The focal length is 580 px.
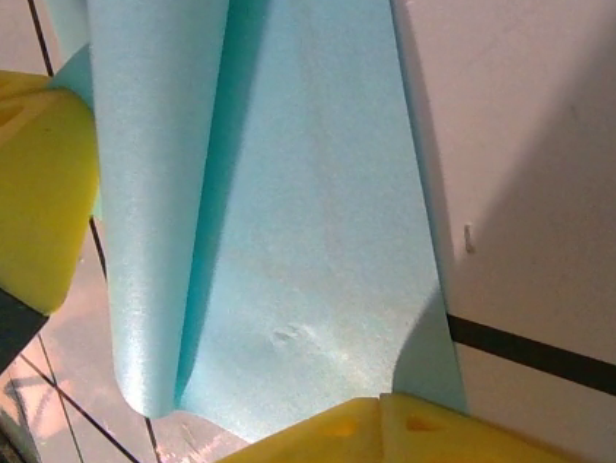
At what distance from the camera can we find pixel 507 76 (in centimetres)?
5.9

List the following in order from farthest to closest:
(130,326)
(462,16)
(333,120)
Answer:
(130,326), (333,120), (462,16)

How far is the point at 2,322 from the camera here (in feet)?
0.362

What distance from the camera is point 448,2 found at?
0.201ft

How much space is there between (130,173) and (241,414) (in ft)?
0.213

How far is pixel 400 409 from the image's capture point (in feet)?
0.272

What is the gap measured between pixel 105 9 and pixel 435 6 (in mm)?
47

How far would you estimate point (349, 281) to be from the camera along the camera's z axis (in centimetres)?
9.0

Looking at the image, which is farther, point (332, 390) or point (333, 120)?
point (332, 390)

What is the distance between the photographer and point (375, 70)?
0.236 ft

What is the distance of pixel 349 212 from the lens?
0.085 meters

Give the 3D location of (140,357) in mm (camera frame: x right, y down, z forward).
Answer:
(-37, 28, 134)

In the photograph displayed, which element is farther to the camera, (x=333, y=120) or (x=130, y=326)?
(x=130, y=326)

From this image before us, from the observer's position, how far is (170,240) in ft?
0.357

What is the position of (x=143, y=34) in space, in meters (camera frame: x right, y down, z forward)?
(-0.023, -0.027, 0.081)

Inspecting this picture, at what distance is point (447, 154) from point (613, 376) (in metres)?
0.031

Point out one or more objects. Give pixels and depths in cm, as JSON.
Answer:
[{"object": "sheet", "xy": [326, 238], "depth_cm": 9.1}]
